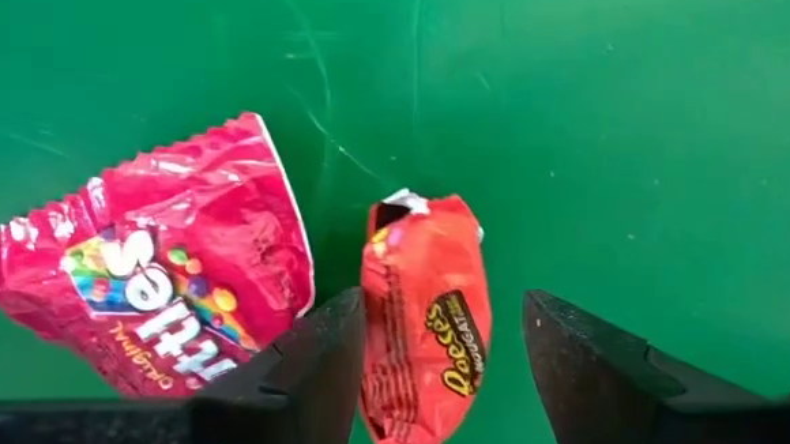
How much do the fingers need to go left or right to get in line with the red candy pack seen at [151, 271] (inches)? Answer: left: 2.6
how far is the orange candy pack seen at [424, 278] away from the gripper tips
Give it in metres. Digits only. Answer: 0.016
